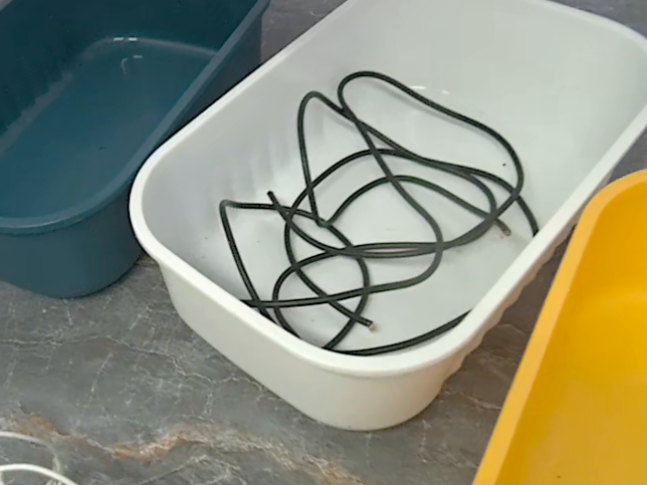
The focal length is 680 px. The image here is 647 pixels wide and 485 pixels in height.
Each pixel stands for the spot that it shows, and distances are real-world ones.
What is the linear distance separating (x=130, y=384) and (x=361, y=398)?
11.6cm

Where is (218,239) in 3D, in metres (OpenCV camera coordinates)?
(-0.057, -0.001, 0.356)

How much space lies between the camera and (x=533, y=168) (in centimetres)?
40.3

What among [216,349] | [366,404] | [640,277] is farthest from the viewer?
[640,277]

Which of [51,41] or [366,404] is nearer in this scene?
[366,404]

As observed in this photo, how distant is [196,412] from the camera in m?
0.30

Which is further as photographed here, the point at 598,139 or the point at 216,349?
the point at 598,139

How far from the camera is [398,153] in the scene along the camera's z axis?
40.6cm

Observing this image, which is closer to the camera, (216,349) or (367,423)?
(367,423)

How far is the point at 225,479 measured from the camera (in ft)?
0.91

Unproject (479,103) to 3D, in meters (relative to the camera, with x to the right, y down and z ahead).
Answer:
(0.085, -0.073, 0.433)

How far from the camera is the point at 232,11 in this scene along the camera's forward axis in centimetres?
45.5

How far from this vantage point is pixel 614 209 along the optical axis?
30.1 cm

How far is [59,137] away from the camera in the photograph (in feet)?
1.40

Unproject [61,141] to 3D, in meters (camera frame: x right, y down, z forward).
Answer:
(-0.171, -0.062, 0.425)

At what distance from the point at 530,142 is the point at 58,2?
31.2 centimetres

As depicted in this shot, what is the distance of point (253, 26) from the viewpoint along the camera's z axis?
1.291 feet

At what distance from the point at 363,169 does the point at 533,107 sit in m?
0.10

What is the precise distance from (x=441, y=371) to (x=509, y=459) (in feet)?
0.14

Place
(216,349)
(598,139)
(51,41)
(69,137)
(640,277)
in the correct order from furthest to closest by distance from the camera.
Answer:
(51,41) > (69,137) > (598,139) > (640,277) > (216,349)

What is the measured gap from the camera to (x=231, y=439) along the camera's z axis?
291 mm

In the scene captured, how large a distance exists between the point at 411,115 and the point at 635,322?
0.17m

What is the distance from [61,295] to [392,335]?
0.551ft
